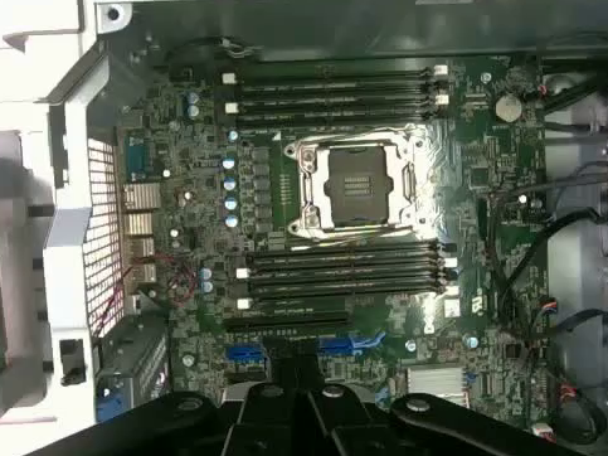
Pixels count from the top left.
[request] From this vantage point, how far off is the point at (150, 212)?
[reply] ~32.5cm.
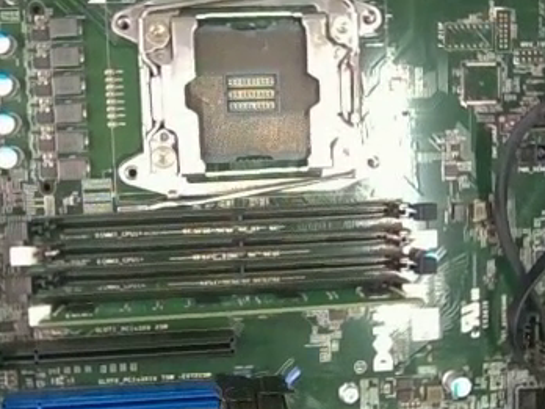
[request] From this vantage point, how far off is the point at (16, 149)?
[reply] ~22.3cm.
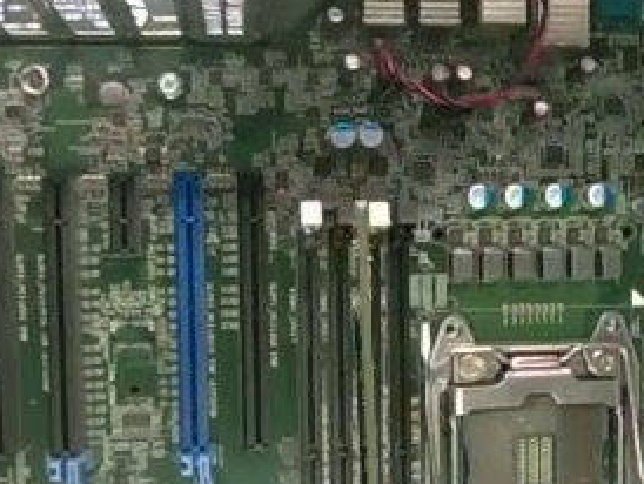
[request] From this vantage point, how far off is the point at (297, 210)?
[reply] ~31.0cm.
